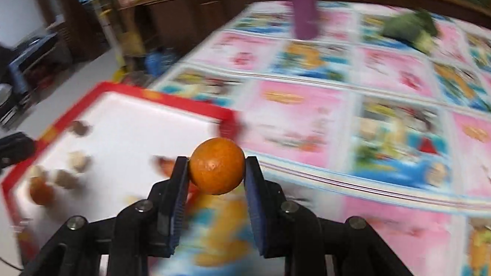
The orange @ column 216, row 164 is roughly 28 millimetres across.
